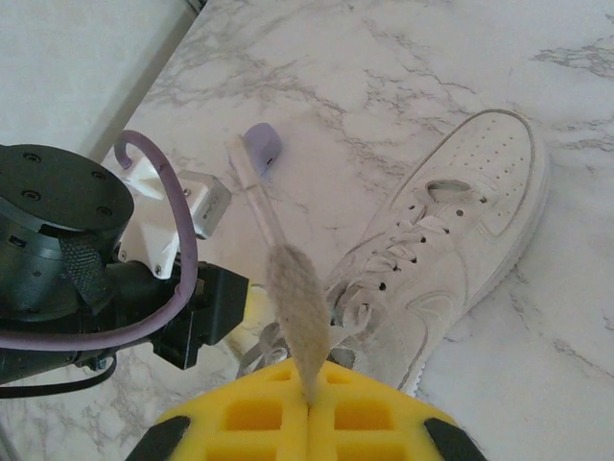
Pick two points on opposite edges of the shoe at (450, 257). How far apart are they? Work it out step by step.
True size ≈ 8.6 cm
Opposite edges: (384, 205), (490, 289)
Size in pixels = √((490 - 384)² + (289 - 205)²) = 135 px
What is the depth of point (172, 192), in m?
0.184
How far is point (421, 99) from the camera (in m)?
0.341
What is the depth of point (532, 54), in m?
0.305
